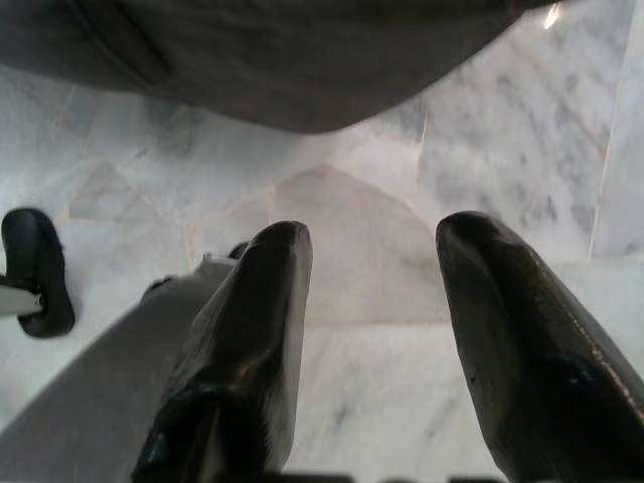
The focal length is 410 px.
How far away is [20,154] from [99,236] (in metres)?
0.157

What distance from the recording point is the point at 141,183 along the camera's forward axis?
58.9 cm

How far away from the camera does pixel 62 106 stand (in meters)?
0.570

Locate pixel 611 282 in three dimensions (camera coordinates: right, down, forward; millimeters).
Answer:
(494, 79, 686)

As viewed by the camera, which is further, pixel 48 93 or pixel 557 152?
pixel 557 152

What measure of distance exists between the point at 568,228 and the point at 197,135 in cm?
61.7

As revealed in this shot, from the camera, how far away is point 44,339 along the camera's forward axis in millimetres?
590

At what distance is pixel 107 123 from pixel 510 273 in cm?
63.7

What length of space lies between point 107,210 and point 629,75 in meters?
0.865

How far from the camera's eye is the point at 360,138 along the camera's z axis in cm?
61.9

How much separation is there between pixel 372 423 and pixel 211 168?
1.584ft

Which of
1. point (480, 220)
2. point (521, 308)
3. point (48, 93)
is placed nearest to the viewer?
point (521, 308)

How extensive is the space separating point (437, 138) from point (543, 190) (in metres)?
0.205

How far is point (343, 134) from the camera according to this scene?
2.017 feet

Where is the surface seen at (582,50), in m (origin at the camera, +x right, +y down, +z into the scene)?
(0.428, -0.306, 0.662)

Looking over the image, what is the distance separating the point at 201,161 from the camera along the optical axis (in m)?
0.595

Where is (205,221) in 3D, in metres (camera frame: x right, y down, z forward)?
(-0.174, -0.022, 0.601)

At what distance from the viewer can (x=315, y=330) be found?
634 mm

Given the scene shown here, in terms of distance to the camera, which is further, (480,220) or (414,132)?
(414,132)

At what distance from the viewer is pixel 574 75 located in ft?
2.172

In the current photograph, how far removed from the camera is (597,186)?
67.6cm

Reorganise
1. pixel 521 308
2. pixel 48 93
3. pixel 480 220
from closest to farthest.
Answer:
pixel 521 308, pixel 480 220, pixel 48 93

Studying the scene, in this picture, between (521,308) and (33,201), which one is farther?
(33,201)
